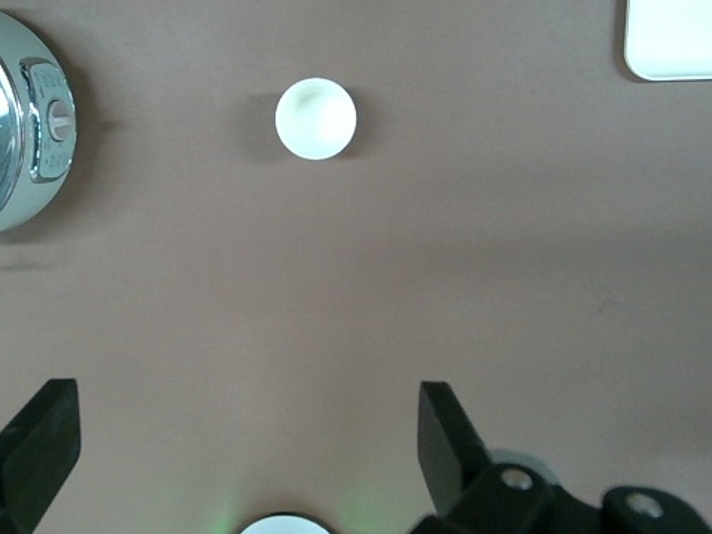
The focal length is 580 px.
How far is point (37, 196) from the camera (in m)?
0.58
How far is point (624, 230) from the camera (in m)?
0.64
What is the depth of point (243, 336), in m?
0.68
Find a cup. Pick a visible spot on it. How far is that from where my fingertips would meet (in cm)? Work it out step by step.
Where the fingertips would meet: at (248, 413), depth ≈ 16.4 cm
Cup: at (315, 109), depth ≈ 56.4 cm
Ahead = object depth - fingertip depth = 56.4 - 16.4 = 40.0 cm
Right of the fingertips ≈ 4.0 cm
Down from the fingertips ≈ -14.5 cm
Straight-line distance = √(ahead² + right² + down²) = √(40.0² + 4.0² + (-14.5)²) = 42.7 cm
